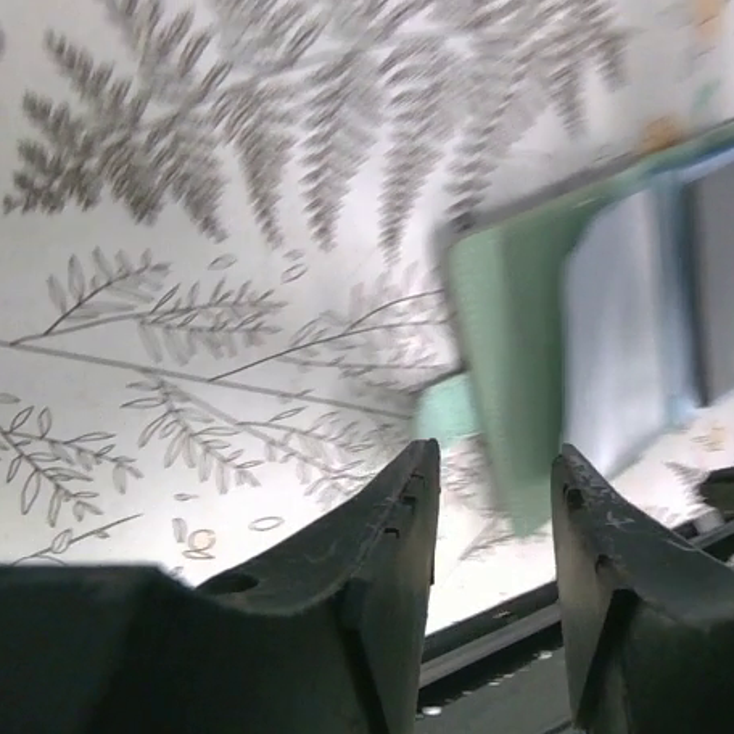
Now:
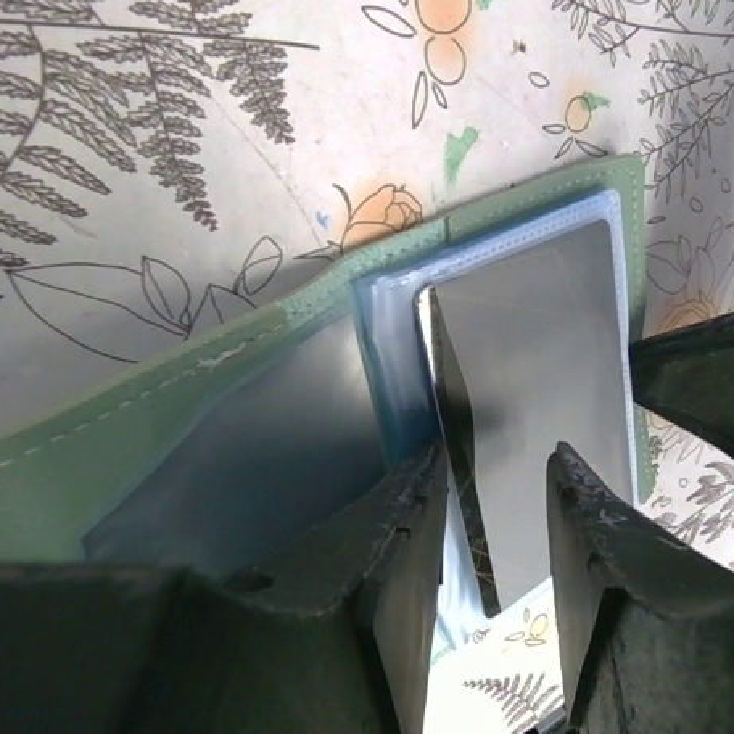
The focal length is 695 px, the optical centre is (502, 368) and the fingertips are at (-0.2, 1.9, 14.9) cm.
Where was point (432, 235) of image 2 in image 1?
[692, 148]
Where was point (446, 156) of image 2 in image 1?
[698, 100]
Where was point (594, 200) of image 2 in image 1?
out of view
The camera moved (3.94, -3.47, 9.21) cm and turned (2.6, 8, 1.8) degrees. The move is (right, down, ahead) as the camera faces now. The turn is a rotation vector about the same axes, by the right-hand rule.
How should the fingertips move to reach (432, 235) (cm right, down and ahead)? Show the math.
In image 1: (692, 148)
Lens distortion: small
Without the rotation = (692, 148) rotated by (-2.6, -8, -1.8) degrees = (583, 184)
Shift in x = 583 - 432 = 151 px
Pixels from centre = 583 - 502 = 81 px
Depth = (focal length × move right - pixels from centre × move ahead) / shift = (695 × 3.94 - 81 × 9.21) / 151 = (2738.3 - 746.01) / 151 = 1992.29 / 151 = 13.2 cm
Right of the camera = (x - centre x) × depth / focal length = (432 - 502) × 13.2 / 695 = -1.3 cm
Down from the camera = (y - centre y) × depth / focal length = (235 - 368) × 13.2 / 695 = -2.5 cm
Offset = (right, down, depth) - fingertips = (-1.3, -2.5, 13.2) - (-0.2, 1.9, 14.9) = (-1.1, -4.4, -1.7) cm
Would the fingertips close on that exact spot? no
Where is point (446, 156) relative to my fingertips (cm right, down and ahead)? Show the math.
In image 1: (698, 100)
Lens distortion: small
Without the rotation = (698, 100) rotated by (-2.6, -8, -1.8) degrees = (587, 138)
Shift in x = 587 - 446 = 141 px
Pixels from centre = 587 - 502 = 85 px
Depth = (focal length × move right - pixels from centre × move ahead) / shift = (695 × 3.94 - 85 × 9.21) / 141 = (2738.3 - 782.85) / 141 = 1955.45 / 141 = 13.9 cm
Right of the camera = (x - centre x) × depth / focal length = (446 - 502) × 13.9 / 695 = -1.1 cm
Down from the camera = (y - centre y) × depth / focal length = (156 - 368) × 13.9 / 695 = -4.2 cm
Offset = (right, down, depth) - fingertips = (-1.1, -4.2, 13.9) - (-0.2, 1.9, 14.9) = (-0.9, -6.1, -1.0) cm
Would the fingertips close on that exact spot? no
